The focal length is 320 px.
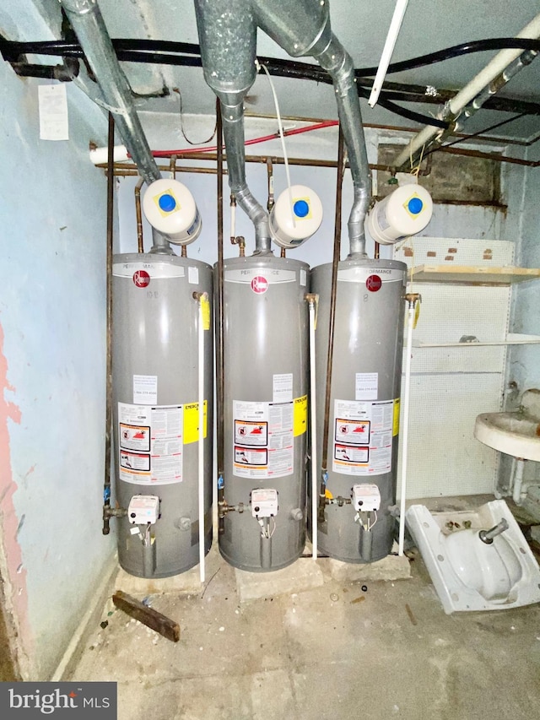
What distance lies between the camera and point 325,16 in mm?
834

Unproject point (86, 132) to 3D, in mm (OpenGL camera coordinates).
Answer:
(-799, 988, -1377)

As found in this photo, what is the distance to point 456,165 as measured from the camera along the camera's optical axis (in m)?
2.01

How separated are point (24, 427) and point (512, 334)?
8.48 feet

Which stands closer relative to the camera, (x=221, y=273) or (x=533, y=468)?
(x=221, y=273)

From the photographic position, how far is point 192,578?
148 cm

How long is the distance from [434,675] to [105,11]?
2676mm

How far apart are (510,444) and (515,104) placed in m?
1.55

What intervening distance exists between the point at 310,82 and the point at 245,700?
8.16ft

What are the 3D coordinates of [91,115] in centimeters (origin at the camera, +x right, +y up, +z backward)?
(-79, 108, -139)

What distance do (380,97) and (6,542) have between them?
203 centimetres

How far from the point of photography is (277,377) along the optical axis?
4.70 feet

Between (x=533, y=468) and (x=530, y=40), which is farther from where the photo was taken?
(x=533, y=468)

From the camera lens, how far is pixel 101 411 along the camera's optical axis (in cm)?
145

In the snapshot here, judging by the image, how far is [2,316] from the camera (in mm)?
884

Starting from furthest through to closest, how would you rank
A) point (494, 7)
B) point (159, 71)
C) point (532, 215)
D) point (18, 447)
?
1. point (532, 215)
2. point (159, 71)
3. point (494, 7)
4. point (18, 447)

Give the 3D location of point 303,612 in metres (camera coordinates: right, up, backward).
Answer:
(0.15, -1.10, -1.38)

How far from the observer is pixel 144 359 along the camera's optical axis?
1372mm

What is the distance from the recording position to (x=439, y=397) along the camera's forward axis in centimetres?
208

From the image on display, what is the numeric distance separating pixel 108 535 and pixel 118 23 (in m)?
2.14

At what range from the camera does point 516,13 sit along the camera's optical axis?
1.16 meters

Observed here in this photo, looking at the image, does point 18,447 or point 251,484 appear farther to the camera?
point 251,484

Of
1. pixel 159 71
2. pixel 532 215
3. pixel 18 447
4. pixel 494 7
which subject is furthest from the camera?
pixel 532 215
